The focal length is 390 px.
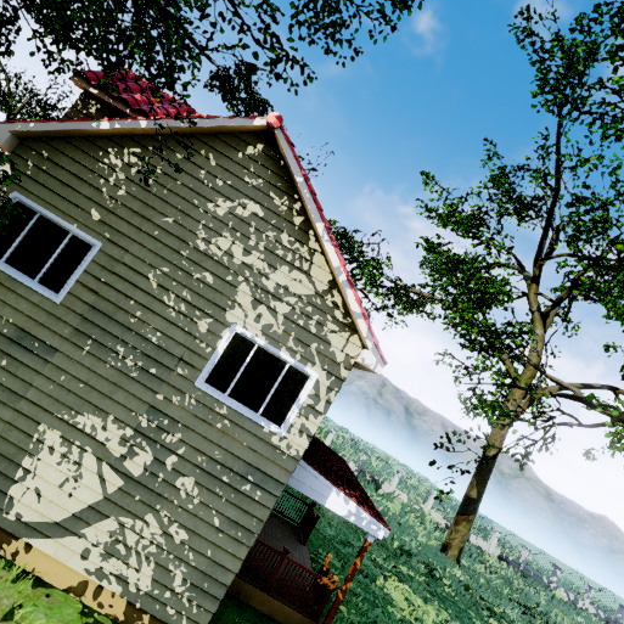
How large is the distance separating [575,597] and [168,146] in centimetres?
4437

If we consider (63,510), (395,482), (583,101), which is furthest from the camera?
(395,482)

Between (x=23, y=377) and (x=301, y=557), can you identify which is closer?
(x=23, y=377)

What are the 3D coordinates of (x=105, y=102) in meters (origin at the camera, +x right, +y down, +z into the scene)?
(-4.55, -4.61, 8.34)

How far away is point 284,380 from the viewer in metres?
7.86

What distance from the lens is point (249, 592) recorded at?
9734mm

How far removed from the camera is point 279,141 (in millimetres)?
7965

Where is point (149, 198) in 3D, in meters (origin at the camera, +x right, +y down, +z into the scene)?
(-3.31, -2.31, 7.81)

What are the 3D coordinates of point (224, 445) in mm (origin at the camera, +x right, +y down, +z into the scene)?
(-1676, 2535, 7574)

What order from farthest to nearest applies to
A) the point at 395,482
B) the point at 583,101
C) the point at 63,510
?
the point at 395,482, the point at 583,101, the point at 63,510

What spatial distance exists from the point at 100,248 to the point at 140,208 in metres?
1.11

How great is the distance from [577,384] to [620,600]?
65664mm

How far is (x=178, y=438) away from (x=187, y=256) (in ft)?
11.6

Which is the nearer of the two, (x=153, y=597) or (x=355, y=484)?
(x=153, y=597)

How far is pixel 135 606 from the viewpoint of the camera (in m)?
7.22

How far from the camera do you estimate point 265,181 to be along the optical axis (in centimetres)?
810

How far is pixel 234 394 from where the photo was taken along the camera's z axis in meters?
7.73

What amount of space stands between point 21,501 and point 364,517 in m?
7.14

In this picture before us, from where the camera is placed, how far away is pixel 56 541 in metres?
7.15

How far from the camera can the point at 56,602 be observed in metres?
6.83

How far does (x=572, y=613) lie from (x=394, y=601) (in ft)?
81.7

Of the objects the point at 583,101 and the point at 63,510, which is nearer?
the point at 63,510

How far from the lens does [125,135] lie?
7.87 meters
